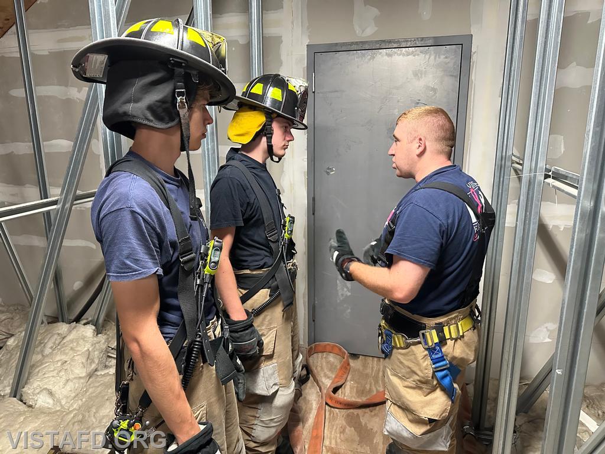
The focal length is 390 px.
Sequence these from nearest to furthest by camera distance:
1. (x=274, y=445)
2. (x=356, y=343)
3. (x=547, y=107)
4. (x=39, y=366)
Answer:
(x=547, y=107) < (x=274, y=445) < (x=39, y=366) < (x=356, y=343)

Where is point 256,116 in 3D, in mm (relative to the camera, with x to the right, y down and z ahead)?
(-200, -479, 1689)

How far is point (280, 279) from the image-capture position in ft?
5.57

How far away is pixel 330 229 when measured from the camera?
8.43 ft

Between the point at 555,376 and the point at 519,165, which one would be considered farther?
the point at 519,165

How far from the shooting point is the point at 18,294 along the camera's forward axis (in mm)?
3020

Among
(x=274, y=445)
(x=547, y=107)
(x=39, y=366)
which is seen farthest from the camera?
(x=39, y=366)

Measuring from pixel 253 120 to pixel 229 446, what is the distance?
4.11 feet

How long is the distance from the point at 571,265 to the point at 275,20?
2.15 meters

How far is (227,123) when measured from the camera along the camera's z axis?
2.54 metres

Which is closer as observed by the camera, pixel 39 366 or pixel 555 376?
pixel 555 376

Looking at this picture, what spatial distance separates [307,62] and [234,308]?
1.60 meters

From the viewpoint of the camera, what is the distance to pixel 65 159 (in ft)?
8.95

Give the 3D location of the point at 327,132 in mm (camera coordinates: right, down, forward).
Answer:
(156, -585, 2426)

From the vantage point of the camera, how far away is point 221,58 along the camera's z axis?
1.16 m

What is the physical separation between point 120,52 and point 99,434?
1766mm

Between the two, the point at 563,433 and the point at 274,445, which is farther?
the point at 274,445

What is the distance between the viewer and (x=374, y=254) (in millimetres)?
1707

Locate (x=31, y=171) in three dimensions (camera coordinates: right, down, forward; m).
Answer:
(-1.91, -0.39, 2.76)

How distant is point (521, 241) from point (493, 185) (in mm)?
830

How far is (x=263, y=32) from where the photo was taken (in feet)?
7.90

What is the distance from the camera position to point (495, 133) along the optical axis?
221 centimetres

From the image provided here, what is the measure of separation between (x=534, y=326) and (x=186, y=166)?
8.04ft
